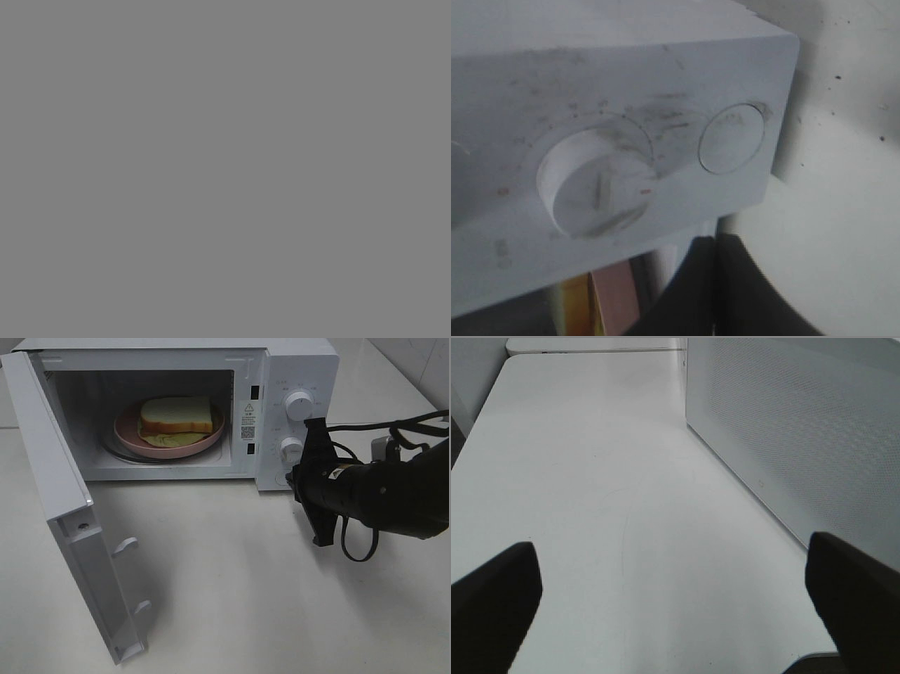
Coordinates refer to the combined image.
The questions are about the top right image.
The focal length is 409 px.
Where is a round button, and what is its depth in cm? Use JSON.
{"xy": [730, 139], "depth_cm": 17.8}
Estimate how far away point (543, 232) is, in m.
0.150
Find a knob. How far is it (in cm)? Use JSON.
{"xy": [599, 187], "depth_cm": 13.4}
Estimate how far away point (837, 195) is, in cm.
19.7
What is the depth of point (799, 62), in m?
0.201
